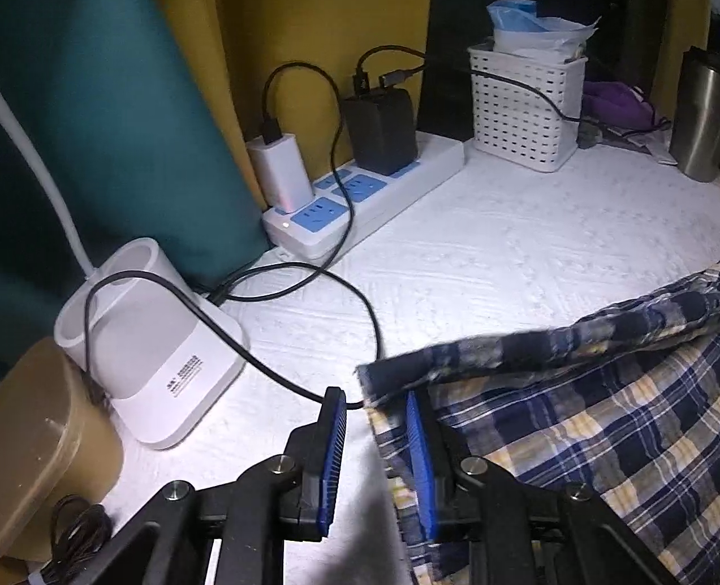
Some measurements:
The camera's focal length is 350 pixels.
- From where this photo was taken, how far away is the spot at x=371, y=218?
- 26.2 cm, roughly.
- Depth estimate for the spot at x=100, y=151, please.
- The depth is 12.6 cm.
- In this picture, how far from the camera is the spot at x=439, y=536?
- 6.2 cm, roughly.
